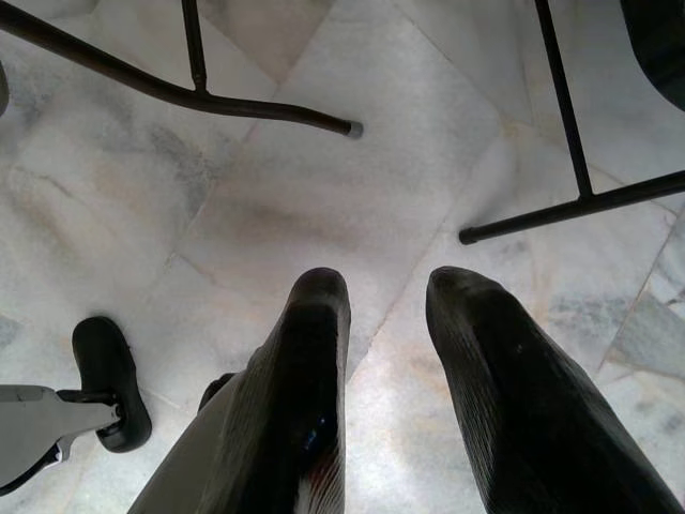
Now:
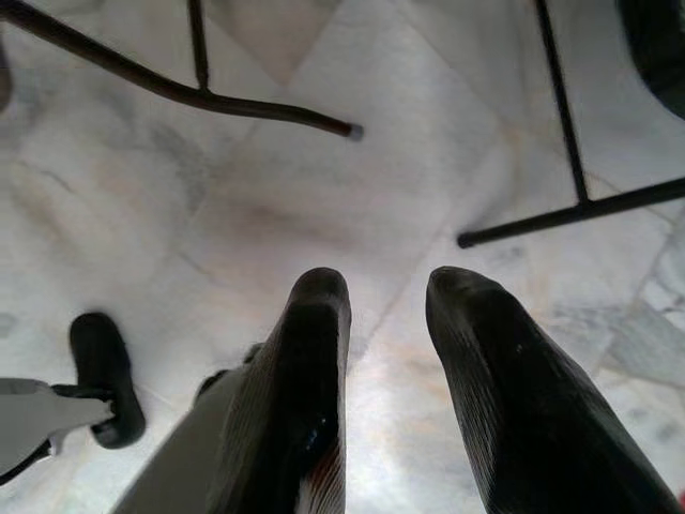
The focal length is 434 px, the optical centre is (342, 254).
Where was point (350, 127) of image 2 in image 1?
[349, 125]
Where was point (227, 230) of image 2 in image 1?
[228, 232]
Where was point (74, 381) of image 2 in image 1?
[79, 386]
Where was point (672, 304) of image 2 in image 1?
[677, 296]
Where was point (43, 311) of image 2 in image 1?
[46, 316]
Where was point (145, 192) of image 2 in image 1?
[144, 195]
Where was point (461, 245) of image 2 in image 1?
[464, 241]
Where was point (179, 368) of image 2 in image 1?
[183, 371]
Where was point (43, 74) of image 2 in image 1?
[39, 78]
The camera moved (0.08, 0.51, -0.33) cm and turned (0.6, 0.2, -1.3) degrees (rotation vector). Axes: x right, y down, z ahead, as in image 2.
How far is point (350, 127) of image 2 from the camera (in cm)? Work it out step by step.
Match in image 1: (349, 125)
Lens distortion: small
With the camera's turn undone = (349, 125) rotated by (-0.6, -0.2, 1.3) degrees = (350, 130)
Disparity in y = 130 - 127 = 3 px, too small to triangulate
Depth ~ 65.0 cm
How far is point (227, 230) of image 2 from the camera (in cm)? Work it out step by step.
Match in image 1: (228, 232)
Lens distortion: small
With the camera's turn undone = (228, 232) rotated by (-0.6, -0.2, 1.3) degrees = (227, 234)
Disparity in y = 234 - 230 = 4 px, too small to triangulate
Depth ~ 65.7 cm
